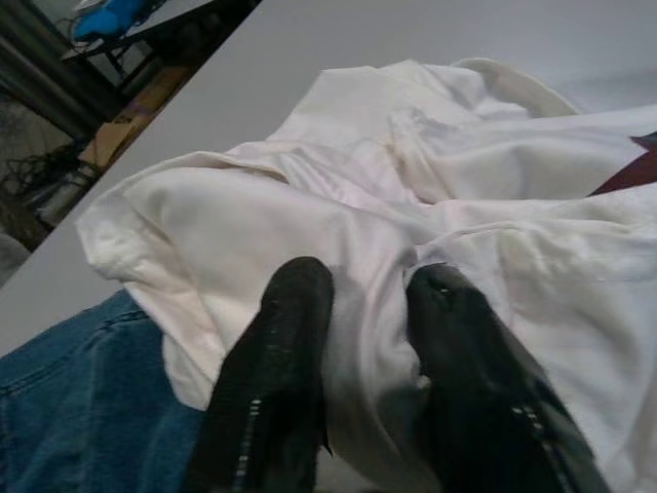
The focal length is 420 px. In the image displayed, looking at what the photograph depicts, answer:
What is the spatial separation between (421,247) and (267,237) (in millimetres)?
45

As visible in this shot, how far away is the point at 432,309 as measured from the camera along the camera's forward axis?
7.5cm

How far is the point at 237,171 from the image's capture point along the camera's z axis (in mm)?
156

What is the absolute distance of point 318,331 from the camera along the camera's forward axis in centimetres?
7.1

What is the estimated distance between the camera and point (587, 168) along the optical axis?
0.125 m

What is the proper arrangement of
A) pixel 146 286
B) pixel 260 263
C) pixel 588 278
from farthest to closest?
pixel 146 286, pixel 260 263, pixel 588 278

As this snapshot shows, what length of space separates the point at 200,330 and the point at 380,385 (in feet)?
0.308

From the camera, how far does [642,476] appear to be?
81 mm

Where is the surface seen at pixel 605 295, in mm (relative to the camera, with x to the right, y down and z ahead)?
(59, 9, 87)

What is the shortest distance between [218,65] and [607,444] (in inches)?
22.54

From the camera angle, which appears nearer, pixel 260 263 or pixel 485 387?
pixel 485 387

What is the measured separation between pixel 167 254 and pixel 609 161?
161 mm

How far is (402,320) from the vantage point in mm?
84

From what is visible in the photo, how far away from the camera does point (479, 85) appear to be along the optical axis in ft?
0.760

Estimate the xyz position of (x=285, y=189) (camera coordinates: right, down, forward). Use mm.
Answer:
(-13, -19, 128)

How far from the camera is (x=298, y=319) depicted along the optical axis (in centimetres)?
6.9

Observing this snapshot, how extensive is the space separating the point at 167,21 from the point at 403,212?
1065 millimetres

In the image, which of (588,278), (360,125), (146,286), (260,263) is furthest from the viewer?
(360,125)

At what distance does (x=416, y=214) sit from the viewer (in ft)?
0.434

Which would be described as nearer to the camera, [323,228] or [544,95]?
[323,228]

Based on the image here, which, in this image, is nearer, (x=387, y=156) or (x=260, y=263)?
(x=260, y=263)

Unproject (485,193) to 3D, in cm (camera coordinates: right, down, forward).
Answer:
(5.7, -2.1, 14.9)
